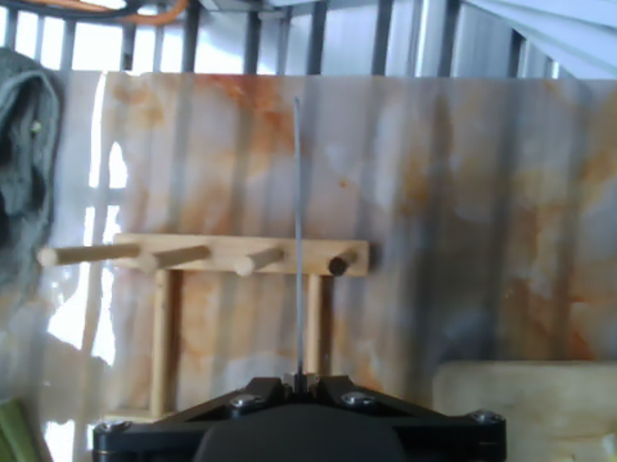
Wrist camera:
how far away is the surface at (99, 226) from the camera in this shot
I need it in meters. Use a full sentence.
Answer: Measured from the camera, the surface at (99, 226) is 0.372 m away.
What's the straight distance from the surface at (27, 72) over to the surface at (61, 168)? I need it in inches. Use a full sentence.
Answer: The straight-line distance between the surface at (27, 72) and the surface at (61, 168) is 2.4 in.
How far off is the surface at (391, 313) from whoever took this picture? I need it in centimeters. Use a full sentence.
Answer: The distance from the camera to the surface at (391, 313) is 35.2 cm.
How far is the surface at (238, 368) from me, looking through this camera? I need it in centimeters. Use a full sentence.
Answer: The camera is separated from the surface at (238, 368) by 36.3 cm.
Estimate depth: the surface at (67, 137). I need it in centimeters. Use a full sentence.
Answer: The camera sees the surface at (67, 137) at a depth of 37.5 cm.
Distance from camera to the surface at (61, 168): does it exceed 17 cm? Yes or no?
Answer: yes
